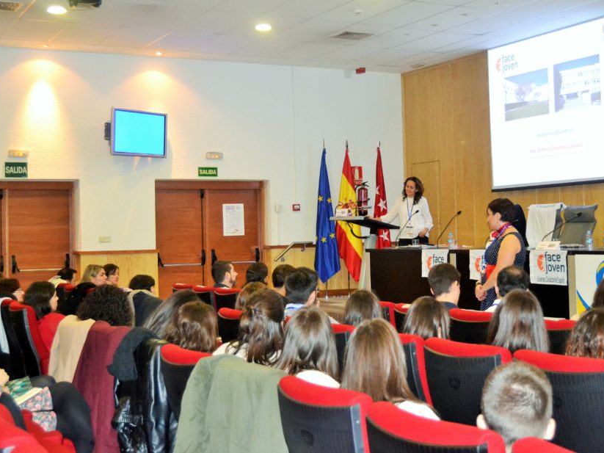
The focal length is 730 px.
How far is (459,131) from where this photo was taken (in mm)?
11081

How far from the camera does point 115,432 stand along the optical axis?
3464 mm

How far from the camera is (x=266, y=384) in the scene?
7.55ft

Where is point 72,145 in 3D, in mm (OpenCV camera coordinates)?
(-3160, -1121, 10059)

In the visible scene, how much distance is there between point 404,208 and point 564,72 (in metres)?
2.71

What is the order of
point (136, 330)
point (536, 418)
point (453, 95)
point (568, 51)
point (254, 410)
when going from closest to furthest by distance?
point (536, 418)
point (254, 410)
point (136, 330)
point (568, 51)
point (453, 95)

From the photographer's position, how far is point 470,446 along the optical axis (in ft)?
4.74

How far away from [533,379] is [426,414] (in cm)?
44

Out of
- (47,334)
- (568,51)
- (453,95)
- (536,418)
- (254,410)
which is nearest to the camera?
(536,418)

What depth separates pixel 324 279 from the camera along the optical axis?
11.1m

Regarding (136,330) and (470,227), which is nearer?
(136,330)

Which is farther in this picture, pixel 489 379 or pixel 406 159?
pixel 406 159

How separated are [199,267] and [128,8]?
4276 mm

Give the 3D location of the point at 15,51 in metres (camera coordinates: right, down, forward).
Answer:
(-3.84, -2.35, 9.79)

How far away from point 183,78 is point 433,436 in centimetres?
983

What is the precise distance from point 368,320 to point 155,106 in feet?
28.7

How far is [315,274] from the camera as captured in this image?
4.63 meters

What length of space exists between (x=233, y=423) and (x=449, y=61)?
9.65 meters

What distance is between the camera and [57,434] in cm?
311

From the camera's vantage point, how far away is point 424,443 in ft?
4.99

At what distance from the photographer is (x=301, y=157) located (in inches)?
452

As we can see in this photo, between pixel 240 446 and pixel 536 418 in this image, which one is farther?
pixel 240 446

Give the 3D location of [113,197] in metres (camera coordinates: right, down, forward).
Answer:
(-2.66, -0.40, 10.28)
